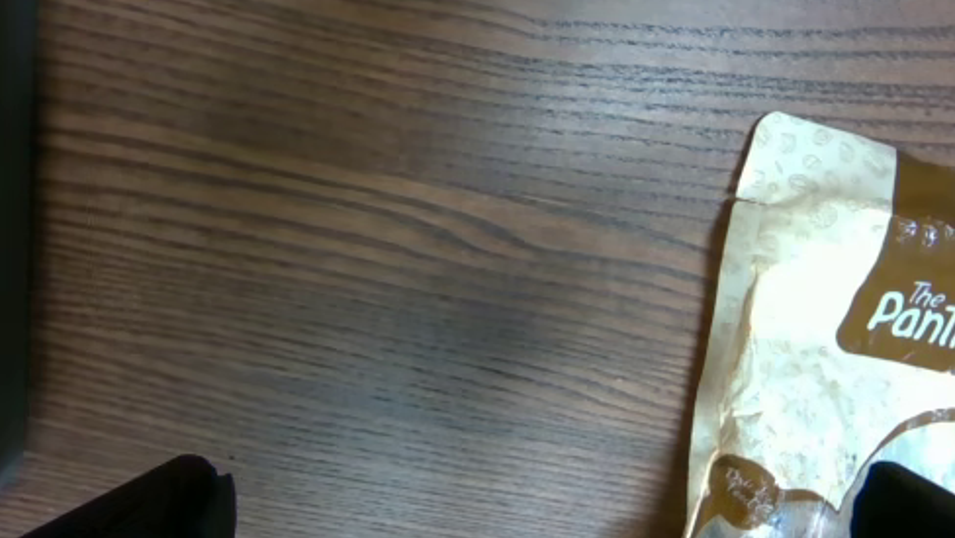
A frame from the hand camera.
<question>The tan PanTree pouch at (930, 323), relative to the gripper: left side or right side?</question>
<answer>Right</answer>
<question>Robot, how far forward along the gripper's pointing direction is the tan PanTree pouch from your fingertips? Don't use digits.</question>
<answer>Ten centimetres</answer>
